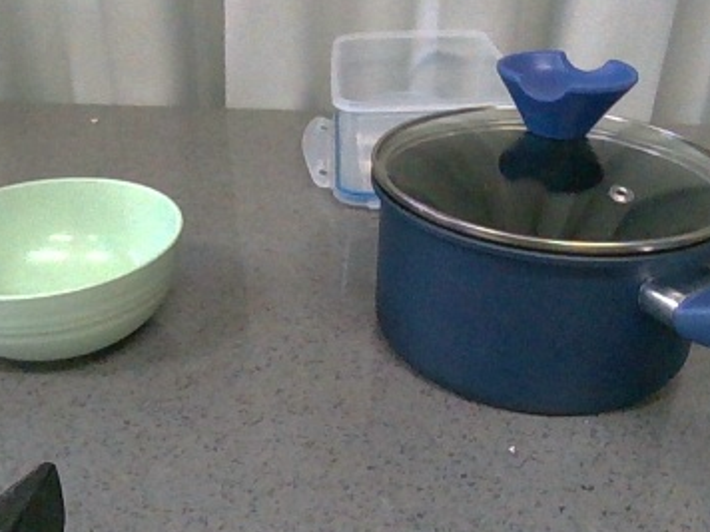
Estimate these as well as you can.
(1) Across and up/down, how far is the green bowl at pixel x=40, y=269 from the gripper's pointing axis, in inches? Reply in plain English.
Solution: Move 6.1 inches left and 5.1 inches down.
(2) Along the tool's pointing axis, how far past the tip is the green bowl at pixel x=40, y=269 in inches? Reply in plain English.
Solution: Looks like 12.2 inches.
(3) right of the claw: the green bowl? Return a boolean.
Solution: false
